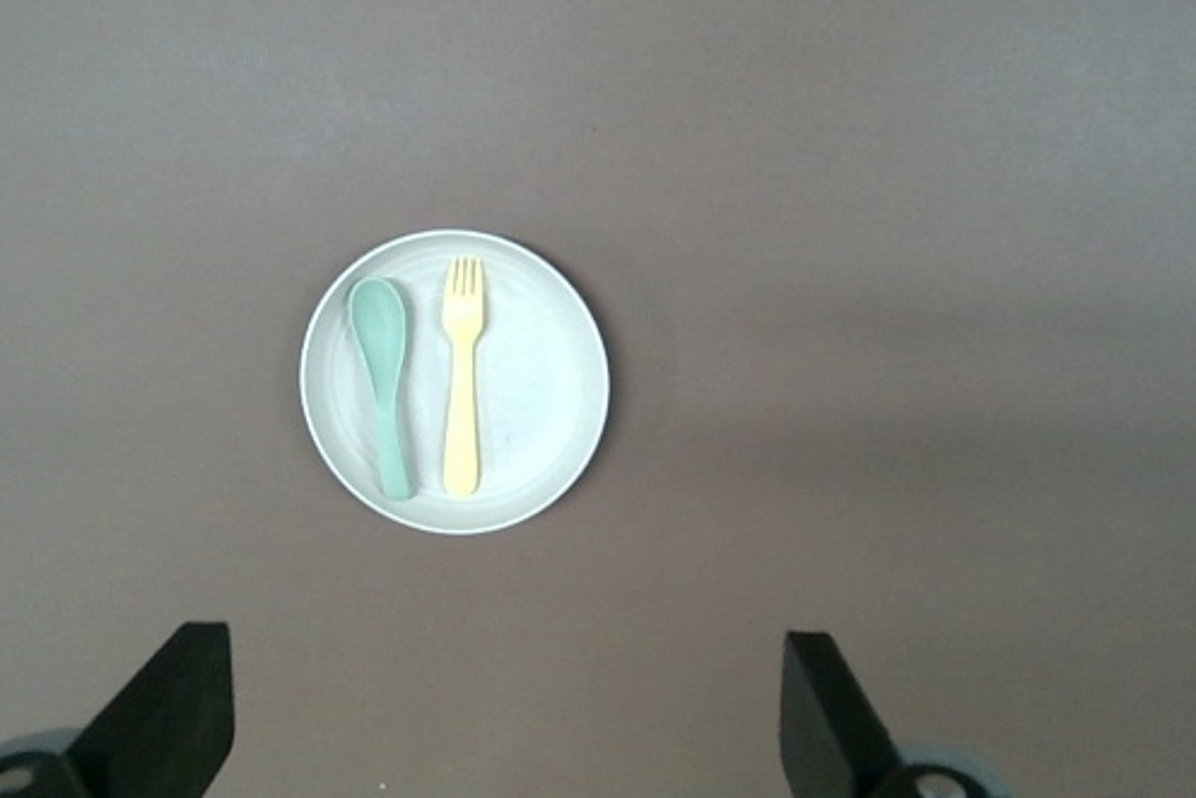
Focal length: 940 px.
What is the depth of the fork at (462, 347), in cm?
62.9
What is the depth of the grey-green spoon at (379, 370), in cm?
63.7
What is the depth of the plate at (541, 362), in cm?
61.8
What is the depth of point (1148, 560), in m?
0.615
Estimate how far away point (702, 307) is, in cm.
60.9
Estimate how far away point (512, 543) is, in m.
0.641
